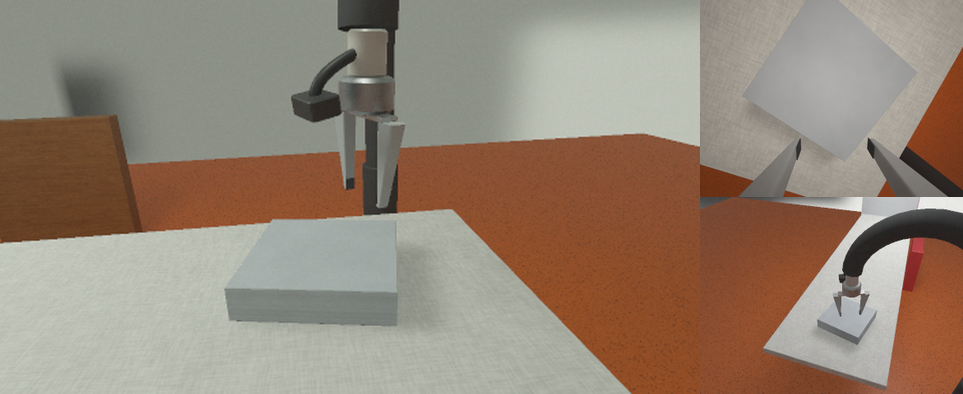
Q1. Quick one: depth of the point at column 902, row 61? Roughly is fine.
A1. 7 in

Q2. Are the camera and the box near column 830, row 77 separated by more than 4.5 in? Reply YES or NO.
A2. YES

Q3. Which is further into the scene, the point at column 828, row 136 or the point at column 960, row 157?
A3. the point at column 960, row 157

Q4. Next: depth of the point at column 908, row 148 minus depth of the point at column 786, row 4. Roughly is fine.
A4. 14 in

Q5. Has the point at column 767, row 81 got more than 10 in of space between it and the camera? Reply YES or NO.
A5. NO

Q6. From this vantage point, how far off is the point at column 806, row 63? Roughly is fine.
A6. 7 in

